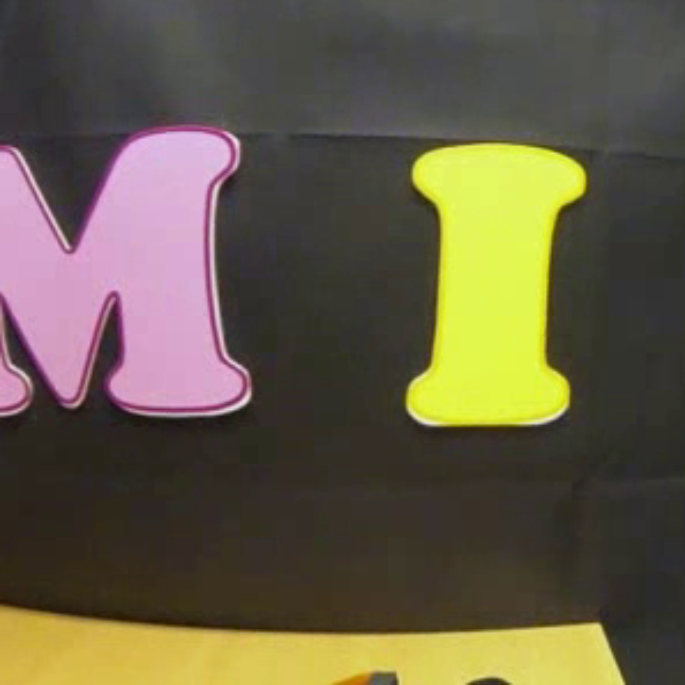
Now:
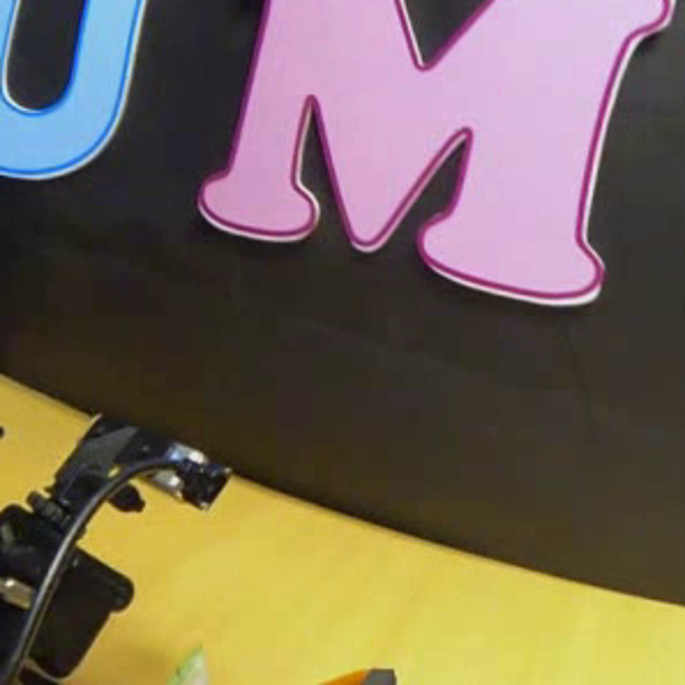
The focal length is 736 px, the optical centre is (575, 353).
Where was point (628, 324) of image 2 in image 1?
[286, 413]
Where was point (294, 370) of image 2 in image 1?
[59, 515]
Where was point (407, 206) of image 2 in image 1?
[90, 364]
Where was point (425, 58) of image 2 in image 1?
[69, 242]
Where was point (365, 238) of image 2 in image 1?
[69, 397]
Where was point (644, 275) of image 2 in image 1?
[285, 371]
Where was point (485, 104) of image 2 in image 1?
[121, 269]
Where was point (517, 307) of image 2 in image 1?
[196, 423]
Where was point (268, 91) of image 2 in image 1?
out of view
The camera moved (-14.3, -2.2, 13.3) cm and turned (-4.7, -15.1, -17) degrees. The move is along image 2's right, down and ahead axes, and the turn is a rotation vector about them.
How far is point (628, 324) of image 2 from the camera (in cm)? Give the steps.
Same point in image 1: (286, 413)
Lens distortion: too large to triangulate
Depth ≈ 61.3 cm
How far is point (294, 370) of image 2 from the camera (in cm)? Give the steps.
Same point in image 1: (59, 515)
Lens distortion: too large to triangulate
Depth ≈ 66.9 cm
